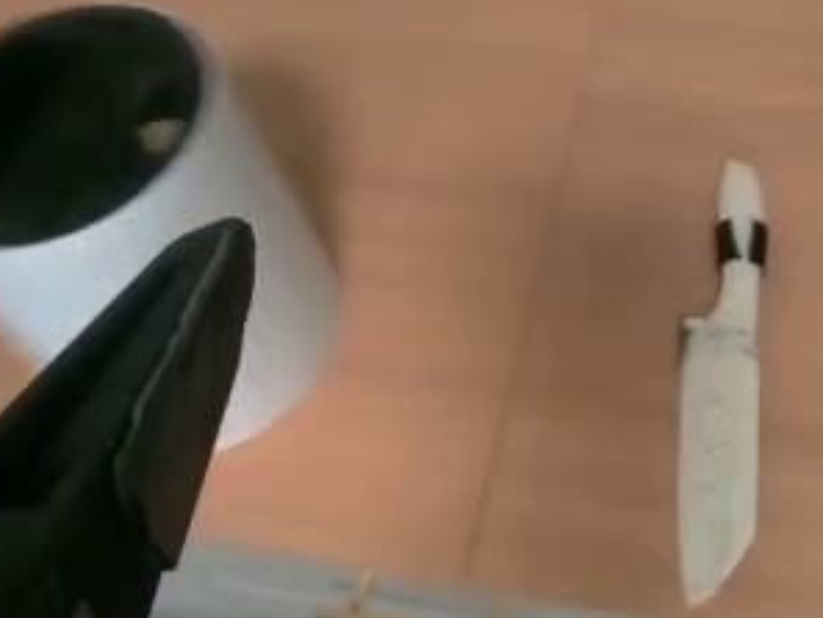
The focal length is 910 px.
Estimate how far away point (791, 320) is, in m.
0.527
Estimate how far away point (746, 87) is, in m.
0.638
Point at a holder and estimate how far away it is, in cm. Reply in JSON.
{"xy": [106, 209], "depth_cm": 37.2}
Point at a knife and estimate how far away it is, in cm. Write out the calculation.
Position in the image: (719, 405)
Edge pixels: (679, 382), (759, 385)
Apparent size = sqrt((759 - 679)^2 + (385 - 382)^2) = 80 px
Actual size ≈ 4.4 cm
Depth = focal length * actual size / apparent size = 910 * 4.4 / 80 = 50.1 cm
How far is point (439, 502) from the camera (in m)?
0.484
